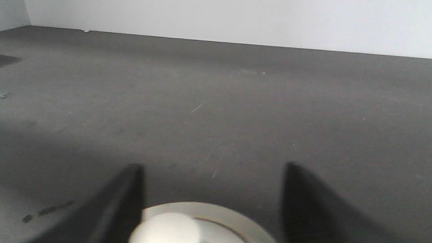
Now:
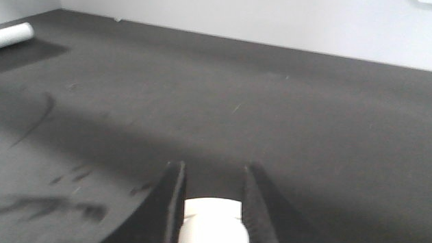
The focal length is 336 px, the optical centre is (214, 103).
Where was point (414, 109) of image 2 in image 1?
[419, 99]
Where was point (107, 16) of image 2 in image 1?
[74, 28]
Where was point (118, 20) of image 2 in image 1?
[85, 31]
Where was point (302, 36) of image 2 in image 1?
[284, 31]
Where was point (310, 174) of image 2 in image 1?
[281, 181]
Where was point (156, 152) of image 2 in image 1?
[78, 164]
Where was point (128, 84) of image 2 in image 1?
[72, 89]
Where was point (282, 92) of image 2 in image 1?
[256, 89]
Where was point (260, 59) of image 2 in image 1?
[235, 58]
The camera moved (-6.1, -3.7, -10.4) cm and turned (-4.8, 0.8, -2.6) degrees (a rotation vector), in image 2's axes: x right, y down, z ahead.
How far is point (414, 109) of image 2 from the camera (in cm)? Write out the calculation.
In image 1: (419, 99)
Lens distortion: small
Corrected for the turn = (419, 99) rotated by (4.8, -0.8, 2.6) degrees = (414, 80)
Disparity in y = 80 - 109 = -29 px
Pixels from centre = 80 - 103 = -23 px
Depth = (focal length · move down - pixels from centre · move ahead) / disparity = (336 · (-3.7) - (-23) · (-10.4)) / (-29) = (-1243.2 - 239.2) / (-29) = -1482.4 / (-29) = 51.1 cm
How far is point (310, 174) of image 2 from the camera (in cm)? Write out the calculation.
In image 1: (281, 181)
Lens distortion: small
Corrected for the turn = (281, 181) rotated by (4.8, -0.8, 2.6) degrees = (272, 154)
Disparity in x = 272 - 310 = -38 px
Pixels from centre = 272 - 214 = 58 px
Depth = (focal length · move right - pixels from centre · move ahead) / disparity = (336 · (-6.1) - 58 · (-10.4)) / (-38) = (-2049.6 - (-603.2)) / (-38) = -1446.4 / (-38) = 38.1 cm
